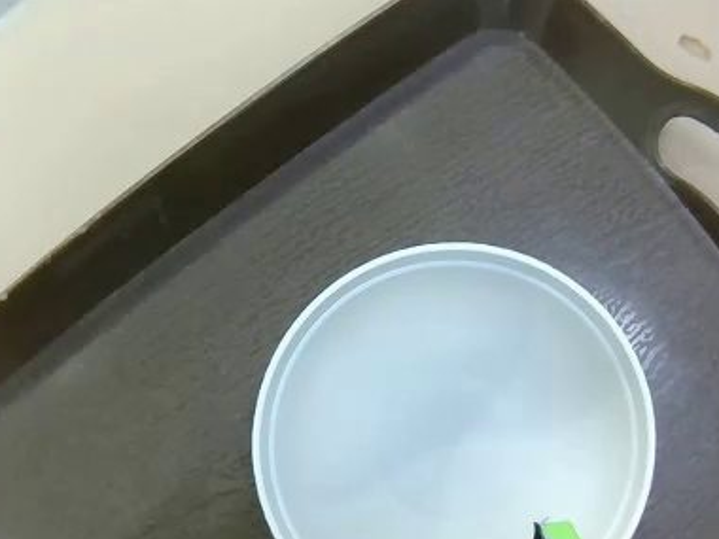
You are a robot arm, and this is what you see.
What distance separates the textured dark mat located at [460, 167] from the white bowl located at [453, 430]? 10.0 cm
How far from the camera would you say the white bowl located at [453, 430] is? 23.2 cm
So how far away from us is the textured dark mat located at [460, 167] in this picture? 26.3 cm
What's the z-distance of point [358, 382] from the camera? 24.2 cm
